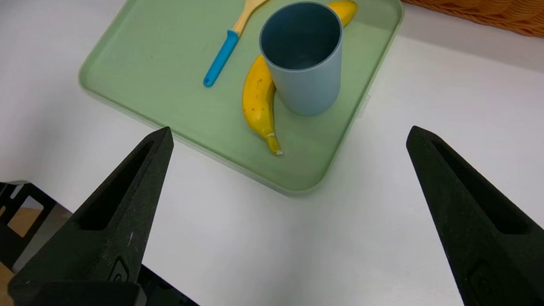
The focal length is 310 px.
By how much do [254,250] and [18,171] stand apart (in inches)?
13.96

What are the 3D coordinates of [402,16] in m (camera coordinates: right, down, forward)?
(0.150, -0.157, 0.356)

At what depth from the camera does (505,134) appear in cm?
30.6

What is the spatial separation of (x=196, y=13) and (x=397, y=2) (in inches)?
10.41

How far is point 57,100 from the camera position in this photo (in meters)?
0.435

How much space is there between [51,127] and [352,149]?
41.0cm

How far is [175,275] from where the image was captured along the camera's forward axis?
32.6cm

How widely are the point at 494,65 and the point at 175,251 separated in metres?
0.396

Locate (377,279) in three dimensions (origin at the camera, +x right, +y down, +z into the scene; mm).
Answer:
(98, 117, 289)

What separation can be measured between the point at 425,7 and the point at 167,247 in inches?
16.02

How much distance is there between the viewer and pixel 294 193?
1.053ft

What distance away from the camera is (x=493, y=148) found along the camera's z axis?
304mm

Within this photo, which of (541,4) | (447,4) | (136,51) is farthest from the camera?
(136,51)

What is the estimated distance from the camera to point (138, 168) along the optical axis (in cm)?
9.6

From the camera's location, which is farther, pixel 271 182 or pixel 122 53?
pixel 122 53

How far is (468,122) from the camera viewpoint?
12.44 inches

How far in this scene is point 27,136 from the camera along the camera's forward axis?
426 mm

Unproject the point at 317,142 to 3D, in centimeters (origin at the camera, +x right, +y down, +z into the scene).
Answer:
(4.9, -1.2, 33.7)

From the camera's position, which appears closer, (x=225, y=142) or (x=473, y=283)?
(x=473, y=283)

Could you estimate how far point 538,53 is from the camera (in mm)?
324

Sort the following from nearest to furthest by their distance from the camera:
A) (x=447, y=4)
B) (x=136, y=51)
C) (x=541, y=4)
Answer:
(x=541, y=4) → (x=447, y=4) → (x=136, y=51)

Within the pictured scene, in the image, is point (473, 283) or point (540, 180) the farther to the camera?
point (540, 180)

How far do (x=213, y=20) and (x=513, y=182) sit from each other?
1.287 feet
